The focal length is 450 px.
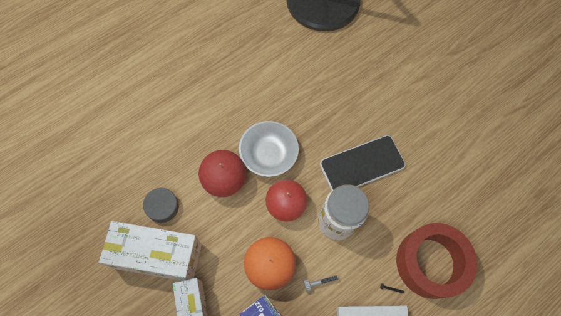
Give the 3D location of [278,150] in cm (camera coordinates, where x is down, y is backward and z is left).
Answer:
(-1.3, -79.5, 0.3)

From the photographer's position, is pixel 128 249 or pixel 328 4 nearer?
pixel 128 249

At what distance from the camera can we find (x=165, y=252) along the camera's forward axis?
655 mm

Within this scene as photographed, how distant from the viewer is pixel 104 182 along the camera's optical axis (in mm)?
767

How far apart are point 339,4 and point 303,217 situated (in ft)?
1.42

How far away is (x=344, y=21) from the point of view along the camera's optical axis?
0.88 meters

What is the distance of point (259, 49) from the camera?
870 mm

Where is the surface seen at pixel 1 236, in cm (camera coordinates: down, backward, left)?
(12.6, -72.9, 45.1)

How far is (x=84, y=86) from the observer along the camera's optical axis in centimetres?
82.8

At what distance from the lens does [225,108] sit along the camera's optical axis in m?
0.82

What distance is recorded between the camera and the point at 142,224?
0.74m

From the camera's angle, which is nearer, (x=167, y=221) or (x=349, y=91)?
(x=167, y=221)

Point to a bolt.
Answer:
(318, 282)

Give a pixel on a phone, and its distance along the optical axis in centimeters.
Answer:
(363, 163), 78.8 centimeters

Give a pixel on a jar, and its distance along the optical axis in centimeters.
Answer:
(343,212), 64.9 centimeters

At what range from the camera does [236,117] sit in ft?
2.69

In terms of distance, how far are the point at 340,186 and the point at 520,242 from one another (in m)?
0.34

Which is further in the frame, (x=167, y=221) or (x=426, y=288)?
(x=167, y=221)

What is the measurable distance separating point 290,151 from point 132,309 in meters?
0.36

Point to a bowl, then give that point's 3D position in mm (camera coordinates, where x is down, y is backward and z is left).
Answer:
(268, 148), at (-16, -795, 20)

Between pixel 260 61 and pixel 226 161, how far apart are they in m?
0.25
